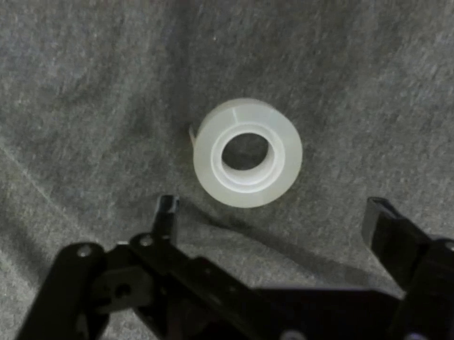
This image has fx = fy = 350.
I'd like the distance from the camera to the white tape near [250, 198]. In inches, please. Around 7.3in.
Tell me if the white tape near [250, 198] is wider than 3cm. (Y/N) Y.
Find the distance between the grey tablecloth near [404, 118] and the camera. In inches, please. Close to 7.2in.
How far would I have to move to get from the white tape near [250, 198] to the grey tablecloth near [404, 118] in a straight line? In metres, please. 0.091m or so.
